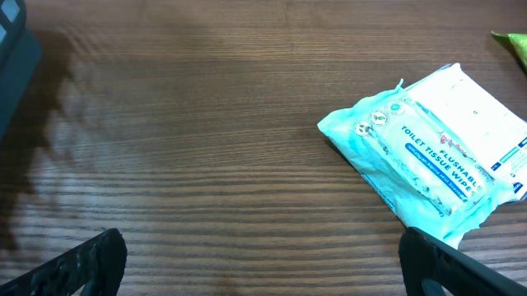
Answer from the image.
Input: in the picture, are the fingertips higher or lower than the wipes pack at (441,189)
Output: lower
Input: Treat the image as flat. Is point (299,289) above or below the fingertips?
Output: below
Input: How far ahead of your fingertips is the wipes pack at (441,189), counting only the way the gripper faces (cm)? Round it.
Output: 7 cm
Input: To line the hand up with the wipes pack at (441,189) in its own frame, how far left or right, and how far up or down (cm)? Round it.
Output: 12 cm to the right; 3 cm down
